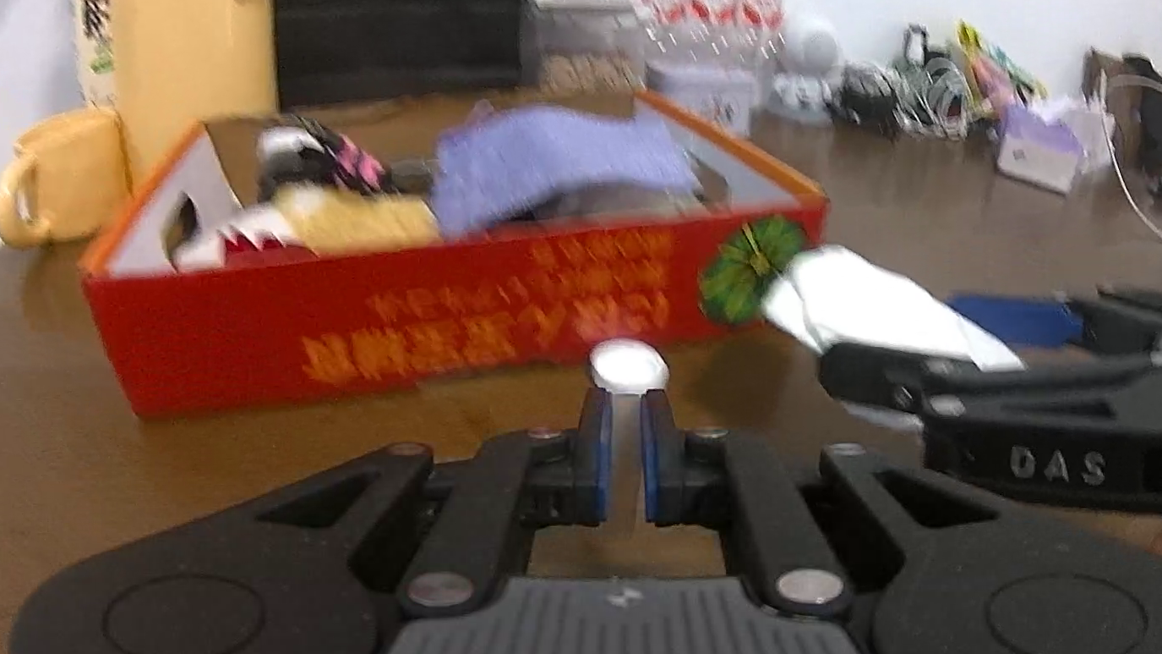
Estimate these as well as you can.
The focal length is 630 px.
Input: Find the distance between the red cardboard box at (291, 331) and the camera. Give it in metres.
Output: ~0.213 m
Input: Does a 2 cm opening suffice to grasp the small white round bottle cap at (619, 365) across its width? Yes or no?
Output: no
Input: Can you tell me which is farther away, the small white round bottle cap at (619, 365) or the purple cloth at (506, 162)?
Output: the purple cloth
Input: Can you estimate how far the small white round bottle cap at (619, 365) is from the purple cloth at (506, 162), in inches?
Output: ~5.0 in
